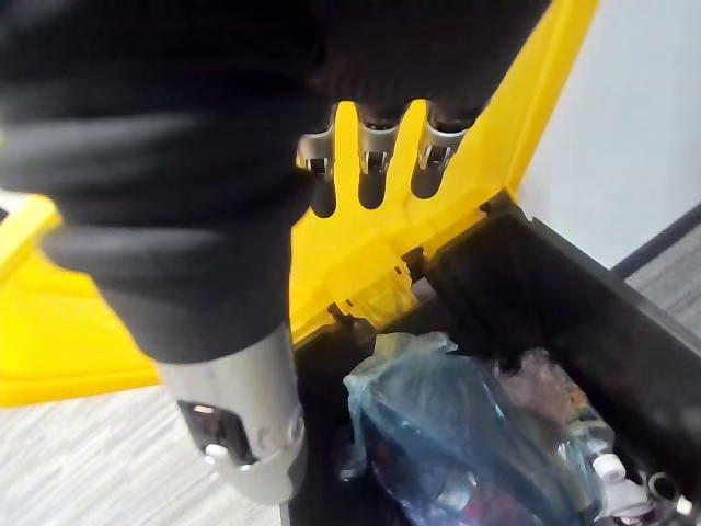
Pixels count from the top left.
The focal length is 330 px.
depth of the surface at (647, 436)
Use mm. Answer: From the viewpoint of this photo, the surface at (647, 436) is 200 mm away.
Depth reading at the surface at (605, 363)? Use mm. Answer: From where the picture was taken, the surface at (605, 363) is about 219 mm away.
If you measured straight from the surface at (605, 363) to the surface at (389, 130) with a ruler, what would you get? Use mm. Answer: The actual distance between the surface at (605, 363) and the surface at (389, 130) is close to 216 mm.
